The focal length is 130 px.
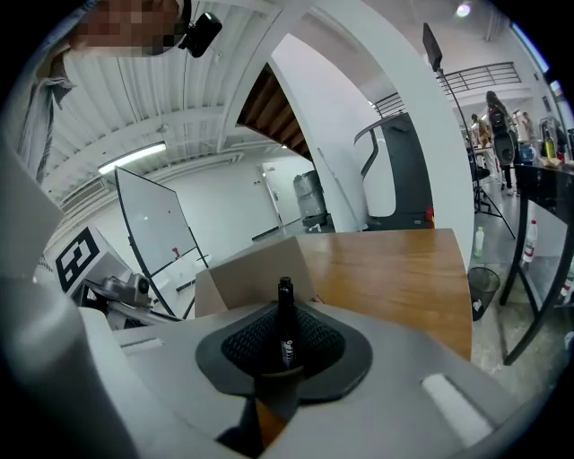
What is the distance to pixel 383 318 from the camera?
15.1 cm

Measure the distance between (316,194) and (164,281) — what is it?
3.421 meters

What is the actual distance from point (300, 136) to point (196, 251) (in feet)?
11.045

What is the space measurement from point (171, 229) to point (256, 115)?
227.7cm

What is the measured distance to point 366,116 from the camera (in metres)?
1.898

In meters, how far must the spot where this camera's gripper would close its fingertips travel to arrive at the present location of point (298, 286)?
0.021

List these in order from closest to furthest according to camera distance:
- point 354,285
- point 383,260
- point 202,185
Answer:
point 354,285, point 383,260, point 202,185

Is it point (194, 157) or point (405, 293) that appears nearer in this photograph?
point (405, 293)

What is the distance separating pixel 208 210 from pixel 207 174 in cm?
93.0

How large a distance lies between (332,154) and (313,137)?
0.248 meters

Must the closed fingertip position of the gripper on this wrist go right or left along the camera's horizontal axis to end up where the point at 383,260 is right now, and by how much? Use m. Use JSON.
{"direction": "right", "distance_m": 0.232}

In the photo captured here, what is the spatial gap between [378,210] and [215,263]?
11.075 ft

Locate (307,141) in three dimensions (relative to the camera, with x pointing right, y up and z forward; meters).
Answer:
(0.188, 0.849, 1.124)

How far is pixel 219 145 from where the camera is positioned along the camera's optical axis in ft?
7.787

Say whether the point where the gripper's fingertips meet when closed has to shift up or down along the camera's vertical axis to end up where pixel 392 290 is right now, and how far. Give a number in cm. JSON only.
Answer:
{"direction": "down", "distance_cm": 4.8}

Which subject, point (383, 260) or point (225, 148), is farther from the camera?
point (225, 148)

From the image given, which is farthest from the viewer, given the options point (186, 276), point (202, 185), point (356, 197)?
point (202, 185)

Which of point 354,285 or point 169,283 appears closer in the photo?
point 354,285

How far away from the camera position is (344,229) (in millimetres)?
1254

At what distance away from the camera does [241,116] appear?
1993mm

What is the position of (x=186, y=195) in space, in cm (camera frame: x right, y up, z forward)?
(-239.2, 85.9, 275.7)

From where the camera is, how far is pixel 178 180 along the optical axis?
264.0cm

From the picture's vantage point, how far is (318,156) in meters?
1.109

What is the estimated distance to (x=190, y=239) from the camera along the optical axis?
1651mm

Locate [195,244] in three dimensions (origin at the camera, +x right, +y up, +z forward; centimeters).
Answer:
(-133.8, -18.5, 177.0)

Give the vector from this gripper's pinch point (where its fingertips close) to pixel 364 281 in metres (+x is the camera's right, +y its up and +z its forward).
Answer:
(0.161, -0.047, 0.133)

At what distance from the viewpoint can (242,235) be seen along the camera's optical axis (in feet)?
11.314
